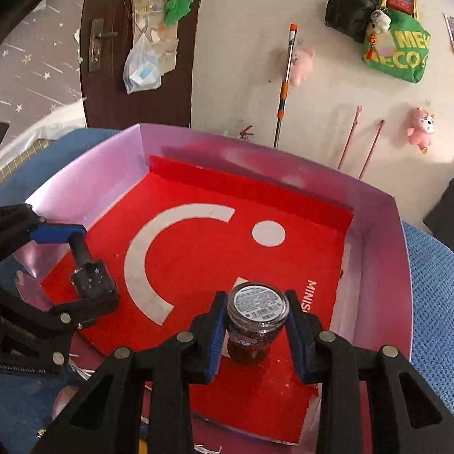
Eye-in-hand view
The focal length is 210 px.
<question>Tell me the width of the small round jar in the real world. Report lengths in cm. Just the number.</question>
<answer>2.6</answer>
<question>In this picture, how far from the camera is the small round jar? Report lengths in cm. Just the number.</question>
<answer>9.8</answer>
